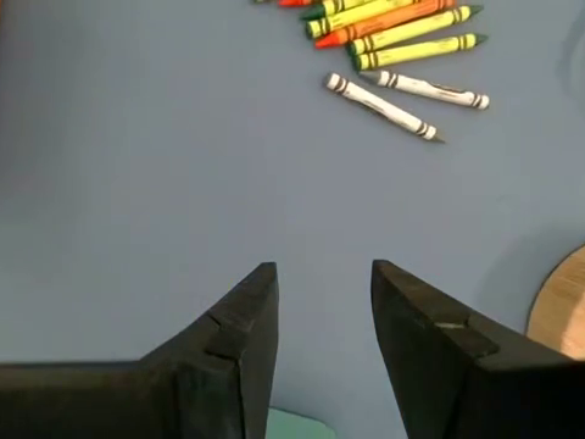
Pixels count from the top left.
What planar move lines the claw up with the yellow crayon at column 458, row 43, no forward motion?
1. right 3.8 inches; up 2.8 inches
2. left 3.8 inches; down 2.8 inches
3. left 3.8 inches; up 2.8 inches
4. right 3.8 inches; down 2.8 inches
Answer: 1
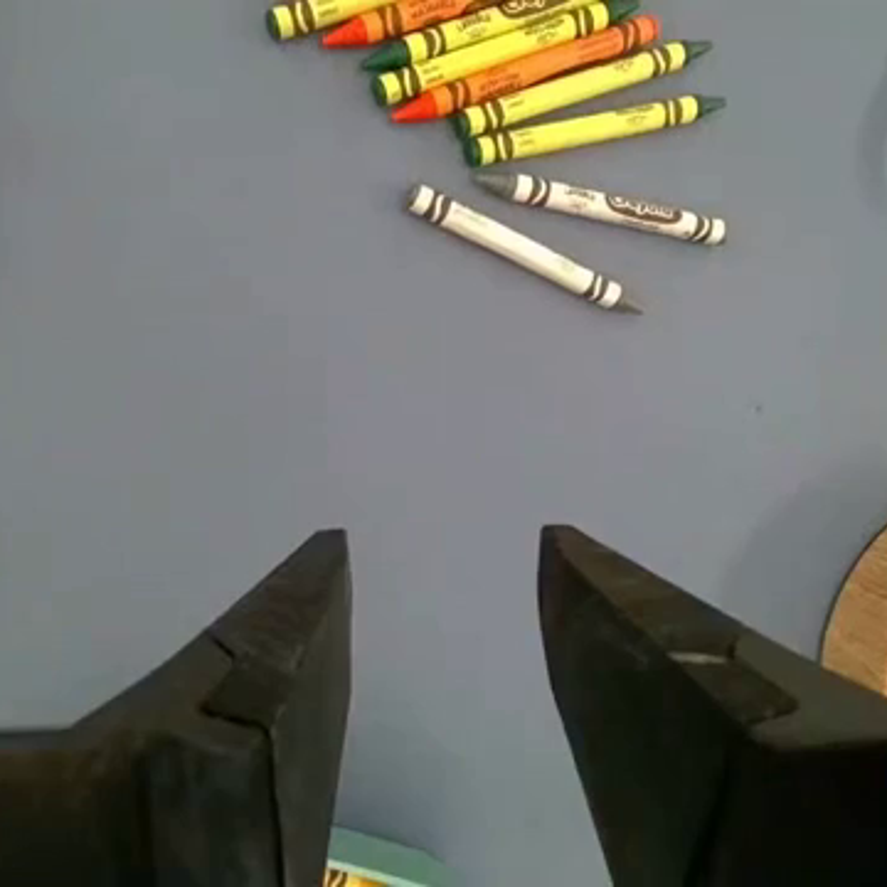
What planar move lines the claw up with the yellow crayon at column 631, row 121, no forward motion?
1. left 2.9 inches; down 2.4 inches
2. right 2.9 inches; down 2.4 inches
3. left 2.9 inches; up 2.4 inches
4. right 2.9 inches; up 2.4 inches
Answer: 4
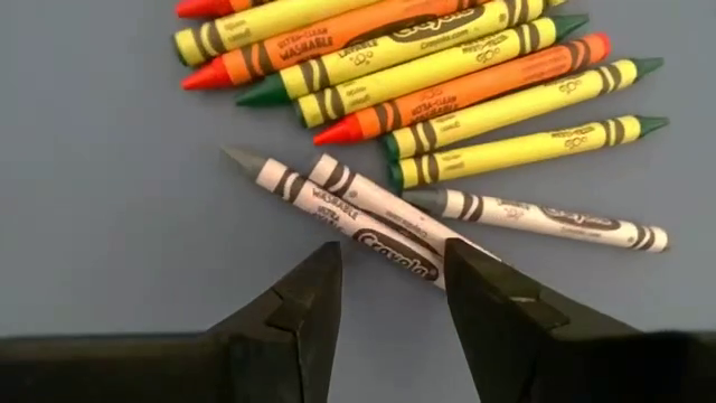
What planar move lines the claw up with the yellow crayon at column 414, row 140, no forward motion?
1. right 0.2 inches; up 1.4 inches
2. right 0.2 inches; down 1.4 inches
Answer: 1
